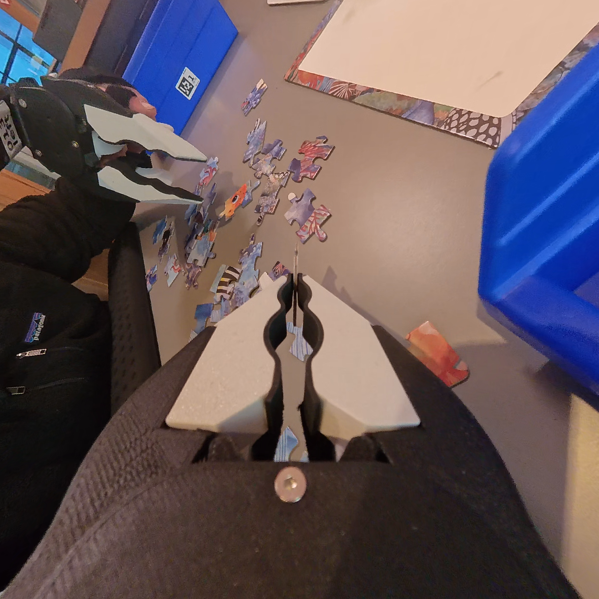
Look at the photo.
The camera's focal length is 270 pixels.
Q: In three-dimensional space, how far apart are pixel (x=1, y=111) and pixel (x=420, y=159)? I need it in cm.
A: 33.4
Q: Check the photo: how much farther is pixel (x=271, y=26) than pixel (x=35, y=131)? I need it in cm.
A: 17.2
Q: How far off is pixel (x=594, y=474) from whoever took this picture? I need it in cm.
A: 10.1
Q: At what distance from the camera does pixel (x=483, y=171) appear? I need it in cm.
A: 15.7
Q: Pixel (x=1, y=111) vs pixel (x=420, y=159), which is nearer the lens?
A: pixel (x=420, y=159)
